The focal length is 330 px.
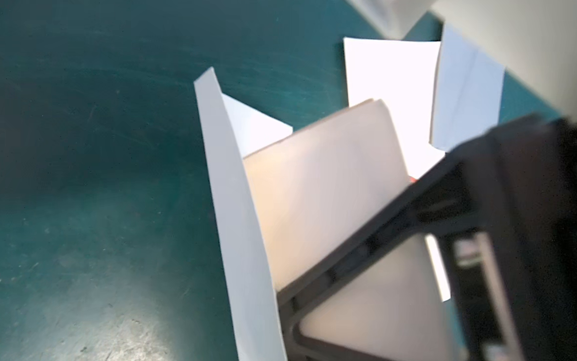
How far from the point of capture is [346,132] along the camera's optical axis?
0.317ft

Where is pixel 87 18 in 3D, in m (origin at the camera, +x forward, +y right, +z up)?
(0.162, -0.096, 0.071)

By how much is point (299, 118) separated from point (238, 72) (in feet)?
0.161

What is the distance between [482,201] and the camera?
6.3 centimetres

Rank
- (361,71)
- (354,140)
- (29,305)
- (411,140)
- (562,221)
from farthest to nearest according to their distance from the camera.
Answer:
(411,140) → (361,71) → (29,305) → (354,140) → (562,221)

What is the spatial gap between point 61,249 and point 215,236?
0.077 m

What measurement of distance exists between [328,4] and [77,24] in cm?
15.2

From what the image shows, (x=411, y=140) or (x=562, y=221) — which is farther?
(x=411, y=140)

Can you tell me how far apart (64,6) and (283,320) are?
0.541 feet

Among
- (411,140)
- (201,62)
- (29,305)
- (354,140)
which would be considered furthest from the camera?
(411,140)

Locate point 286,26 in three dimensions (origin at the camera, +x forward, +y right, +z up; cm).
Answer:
(21.7, -0.2, 8.9)

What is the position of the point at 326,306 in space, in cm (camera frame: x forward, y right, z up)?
(9.3, 1.1, -3.5)

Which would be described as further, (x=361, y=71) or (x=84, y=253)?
(x=361, y=71)

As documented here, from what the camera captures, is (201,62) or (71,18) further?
(201,62)

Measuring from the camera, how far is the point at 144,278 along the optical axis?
17.7cm

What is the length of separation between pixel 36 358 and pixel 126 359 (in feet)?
0.135

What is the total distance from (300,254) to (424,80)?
240mm

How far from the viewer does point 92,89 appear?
163 mm

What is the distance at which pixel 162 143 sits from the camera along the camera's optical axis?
0.180 meters

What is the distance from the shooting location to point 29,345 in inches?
5.93

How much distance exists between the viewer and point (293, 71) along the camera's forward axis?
221 mm

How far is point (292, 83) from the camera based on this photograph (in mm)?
221

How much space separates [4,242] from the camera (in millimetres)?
146
